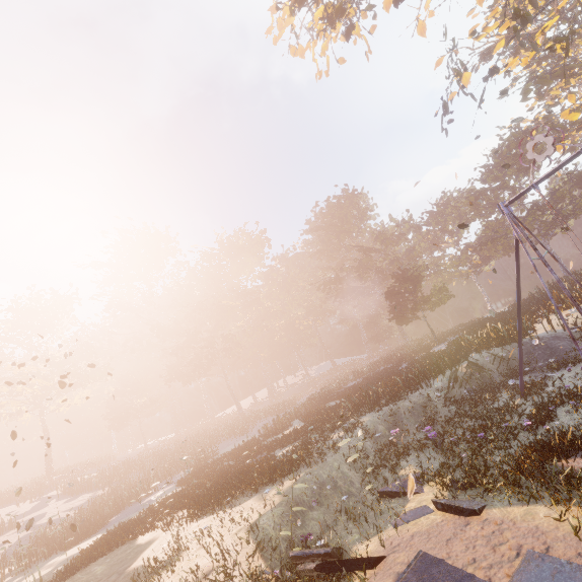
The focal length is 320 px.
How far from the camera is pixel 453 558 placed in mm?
6040

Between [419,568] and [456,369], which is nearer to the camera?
[419,568]

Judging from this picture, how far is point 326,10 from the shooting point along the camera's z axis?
17143 mm

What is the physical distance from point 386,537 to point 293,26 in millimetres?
22360

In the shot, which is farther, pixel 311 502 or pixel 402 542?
pixel 311 502

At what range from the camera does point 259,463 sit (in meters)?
15.5

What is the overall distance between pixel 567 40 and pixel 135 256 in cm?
6229

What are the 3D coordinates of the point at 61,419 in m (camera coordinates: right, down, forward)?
(-52.66, 29.32, 75.57)

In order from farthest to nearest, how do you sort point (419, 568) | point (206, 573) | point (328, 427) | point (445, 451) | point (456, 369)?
point (328, 427) → point (456, 369) → point (445, 451) → point (206, 573) → point (419, 568)

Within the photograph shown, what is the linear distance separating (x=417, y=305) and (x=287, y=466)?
24.6 metres

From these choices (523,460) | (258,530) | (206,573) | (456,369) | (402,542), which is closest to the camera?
(402,542)

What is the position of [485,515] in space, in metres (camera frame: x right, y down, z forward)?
(3.98, 4.59, 6.75)

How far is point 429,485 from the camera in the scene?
8.77m

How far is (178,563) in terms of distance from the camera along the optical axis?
9973 millimetres

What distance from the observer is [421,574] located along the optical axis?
19.6ft

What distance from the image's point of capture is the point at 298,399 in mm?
54106

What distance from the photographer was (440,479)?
906cm

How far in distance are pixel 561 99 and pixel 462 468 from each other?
4002 cm

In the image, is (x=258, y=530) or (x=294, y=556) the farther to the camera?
(x=258, y=530)

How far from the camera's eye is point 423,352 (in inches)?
1298

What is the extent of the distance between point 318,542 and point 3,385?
4629 centimetres

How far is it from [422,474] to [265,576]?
16.0 feet

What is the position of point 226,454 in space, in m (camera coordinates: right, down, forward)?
(-5.16, 13.10, 26.42)
